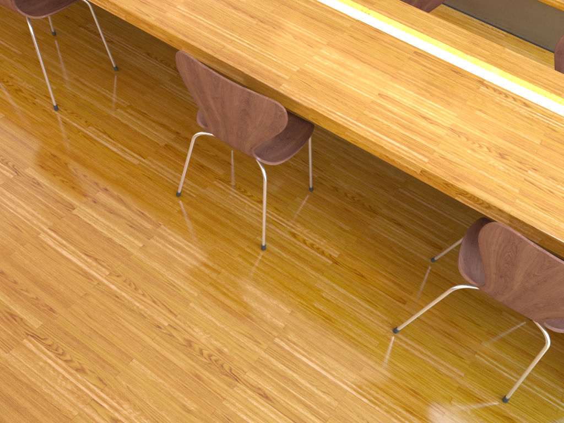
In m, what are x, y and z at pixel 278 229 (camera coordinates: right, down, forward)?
(-0.01, 0.07, 1.91)

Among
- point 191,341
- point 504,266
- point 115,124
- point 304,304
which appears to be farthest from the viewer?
point 115,124

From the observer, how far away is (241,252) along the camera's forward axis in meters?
1.83

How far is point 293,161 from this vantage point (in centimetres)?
214

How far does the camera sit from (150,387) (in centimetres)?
150

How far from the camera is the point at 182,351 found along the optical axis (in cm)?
158

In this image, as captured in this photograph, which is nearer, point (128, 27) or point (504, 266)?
point (504, 266)

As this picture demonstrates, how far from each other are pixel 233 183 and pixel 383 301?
762mm

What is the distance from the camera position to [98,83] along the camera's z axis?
2262 millimetres

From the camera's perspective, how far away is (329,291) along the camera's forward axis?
1780mm

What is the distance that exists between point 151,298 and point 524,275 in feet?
3.78

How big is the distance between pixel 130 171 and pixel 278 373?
100 cm

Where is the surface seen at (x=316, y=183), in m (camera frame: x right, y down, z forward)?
(0.15, -0.12, 2.08)

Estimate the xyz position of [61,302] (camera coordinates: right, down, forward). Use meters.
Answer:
(-0.73, 0.30, 1.62)

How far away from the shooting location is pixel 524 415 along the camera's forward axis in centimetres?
160

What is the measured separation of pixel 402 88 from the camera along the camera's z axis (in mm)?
1561

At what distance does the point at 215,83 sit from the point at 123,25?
4.82 ft

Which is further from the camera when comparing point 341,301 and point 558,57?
point 558,57

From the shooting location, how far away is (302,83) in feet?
4.95

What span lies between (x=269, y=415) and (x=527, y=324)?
1017 millimetres

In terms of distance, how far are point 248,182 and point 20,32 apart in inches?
56.3

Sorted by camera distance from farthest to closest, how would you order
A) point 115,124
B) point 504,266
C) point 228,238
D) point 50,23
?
point 50,23 > point 115,124 > point 228,238 > point 504,266
